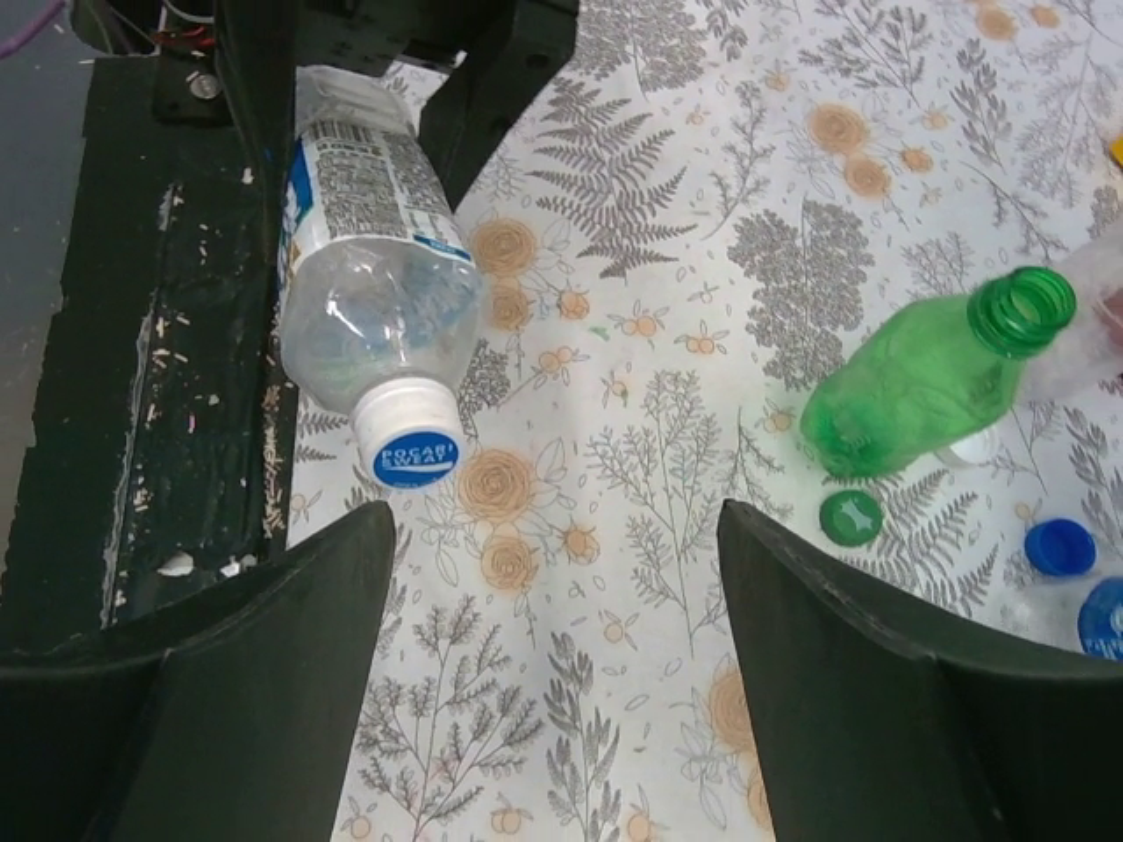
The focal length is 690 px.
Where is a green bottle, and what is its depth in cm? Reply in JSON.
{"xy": [934, 378], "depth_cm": 27.2}
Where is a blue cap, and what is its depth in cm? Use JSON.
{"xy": [1058, 544], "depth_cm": 35.9}
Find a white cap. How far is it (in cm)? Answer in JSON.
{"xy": [407, 428], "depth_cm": 18.6}
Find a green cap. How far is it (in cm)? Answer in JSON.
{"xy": [851, 518], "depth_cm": 35.9}
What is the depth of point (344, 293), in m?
0.199
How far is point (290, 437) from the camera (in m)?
0.379
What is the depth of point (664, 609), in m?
0.353
